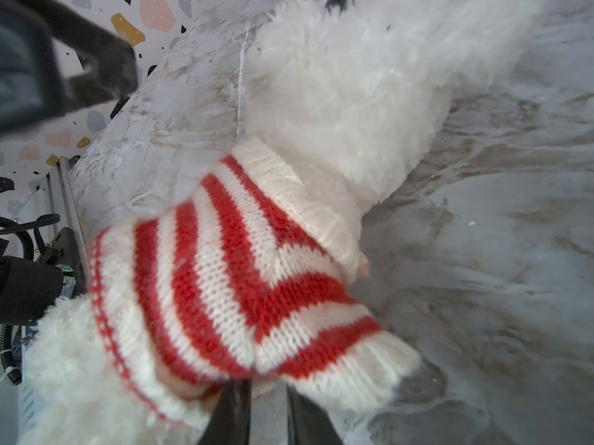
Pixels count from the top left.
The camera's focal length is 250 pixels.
> Is pixel (531,373) at less than 5.3 cm from the camera?
[A] Yes [B] No
[B]
> Tell which is farther away: pixel (550,159) or the sweater seen at (226,270).
[A] pixel (550,159) [B] the sweater seen at (226,270)
[A]
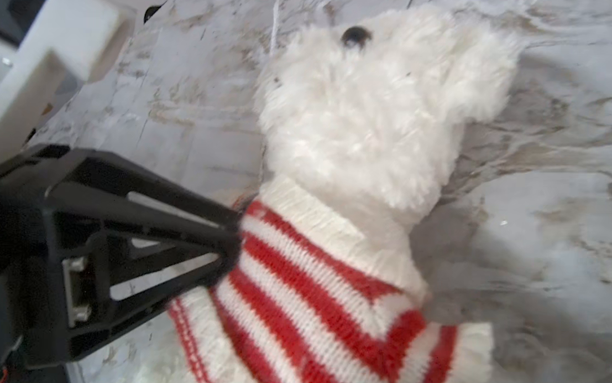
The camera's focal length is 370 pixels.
> Is the shoulder seen at (268,243) at less than 40 cm from the camera?
[A] Yes [B] No
[A]
